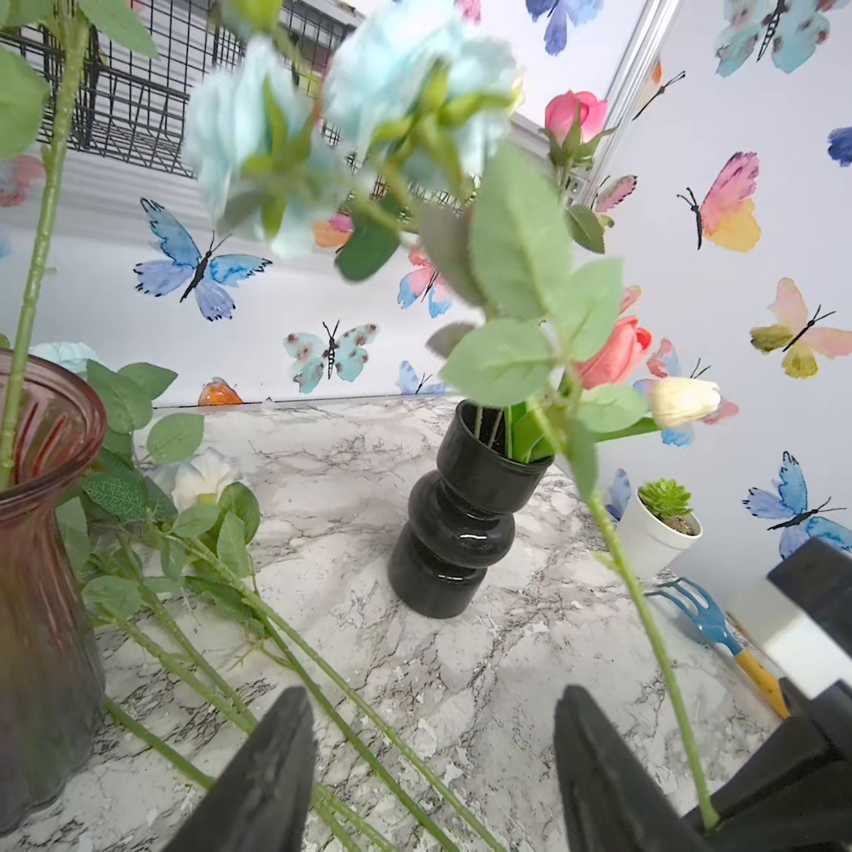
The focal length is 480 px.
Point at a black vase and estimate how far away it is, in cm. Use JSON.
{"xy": [469, 498], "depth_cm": 38.8}
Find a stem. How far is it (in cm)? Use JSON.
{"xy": [72, 25], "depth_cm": 19.4}
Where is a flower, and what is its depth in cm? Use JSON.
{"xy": [630, 353], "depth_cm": 25.6}
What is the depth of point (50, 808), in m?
0.26
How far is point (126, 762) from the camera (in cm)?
28.6
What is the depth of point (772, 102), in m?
0.61
